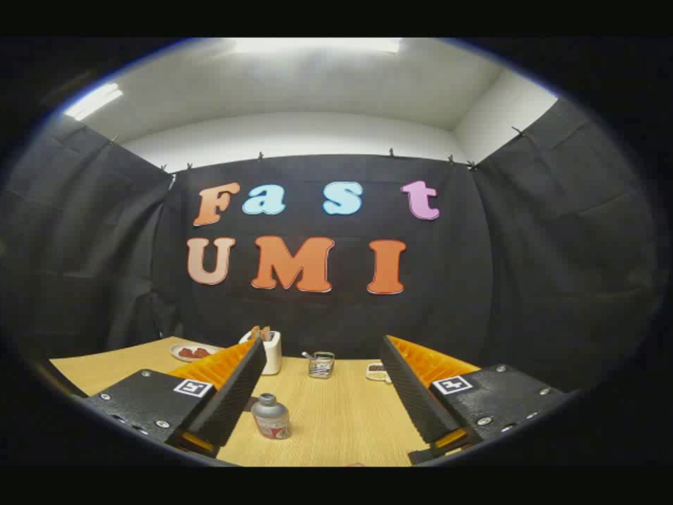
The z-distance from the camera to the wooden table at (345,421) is 446mm.
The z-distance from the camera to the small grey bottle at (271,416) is 318mm.
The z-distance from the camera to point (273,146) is 1523mm.
